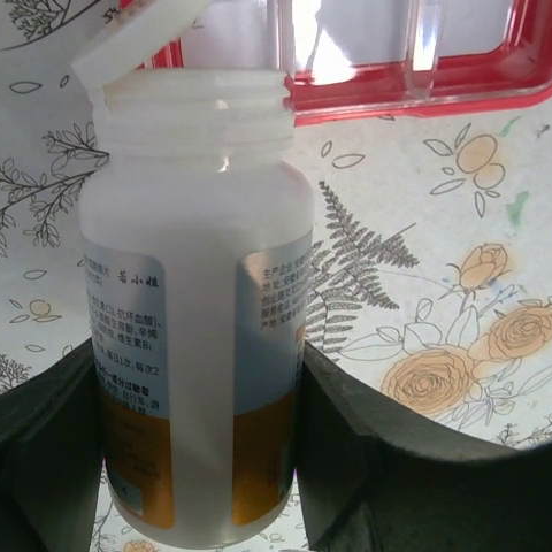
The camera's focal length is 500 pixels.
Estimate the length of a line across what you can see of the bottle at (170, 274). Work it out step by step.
Physical size ≈ 4.4 cm
Endpoints: (86, 278), (308, 270)
Apparent size = √((308 − 86)² + (278 − 270)²) = 222 px
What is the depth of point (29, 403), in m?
0.089
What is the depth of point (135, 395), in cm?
10.0
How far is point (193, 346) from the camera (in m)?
0.093
